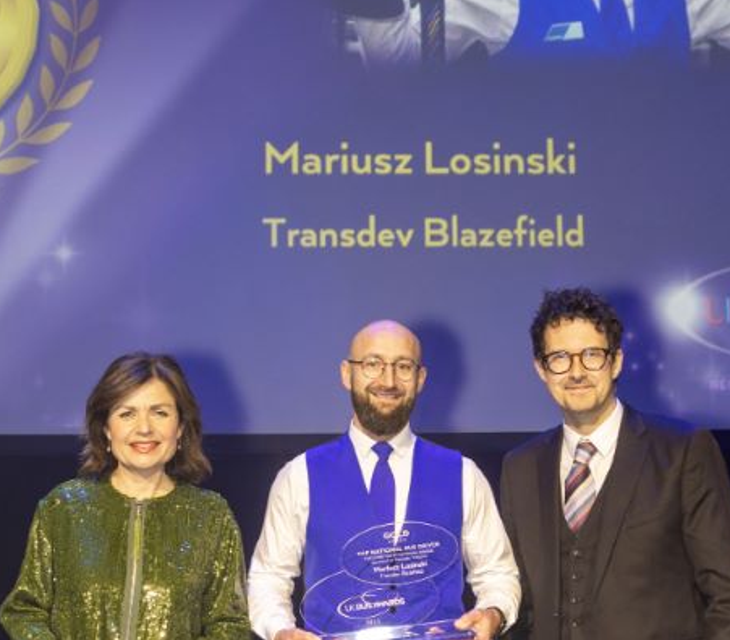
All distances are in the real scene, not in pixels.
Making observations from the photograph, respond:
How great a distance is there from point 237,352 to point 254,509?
513 millimetres

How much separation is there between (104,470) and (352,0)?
181 centimetres

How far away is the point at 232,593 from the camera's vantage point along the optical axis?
8.32ft

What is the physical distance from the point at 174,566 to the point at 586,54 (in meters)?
2.12

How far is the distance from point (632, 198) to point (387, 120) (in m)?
0.77

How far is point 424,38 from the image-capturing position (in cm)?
381

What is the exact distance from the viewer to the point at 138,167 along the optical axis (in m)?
3.78

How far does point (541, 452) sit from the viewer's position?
2.66 meters

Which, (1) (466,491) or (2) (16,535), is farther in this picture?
(2) (16,535)

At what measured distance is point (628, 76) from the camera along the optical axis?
12.6ft

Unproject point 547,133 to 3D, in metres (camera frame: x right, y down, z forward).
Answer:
(0.55, -0.56, 3.84)

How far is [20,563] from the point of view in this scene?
3.91 metres

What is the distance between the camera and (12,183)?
3768 millimetres

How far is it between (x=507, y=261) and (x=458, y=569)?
1.41 meters

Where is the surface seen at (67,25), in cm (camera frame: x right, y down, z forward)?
(-89, -88, 381)

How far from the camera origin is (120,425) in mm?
2531

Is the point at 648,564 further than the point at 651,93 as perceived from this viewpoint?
No

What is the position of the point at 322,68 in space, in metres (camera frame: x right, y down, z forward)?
(-0.13, -0.75, 3.82)

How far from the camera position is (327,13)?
3.82m

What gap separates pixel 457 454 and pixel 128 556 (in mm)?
706

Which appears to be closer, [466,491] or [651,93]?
[466,491]
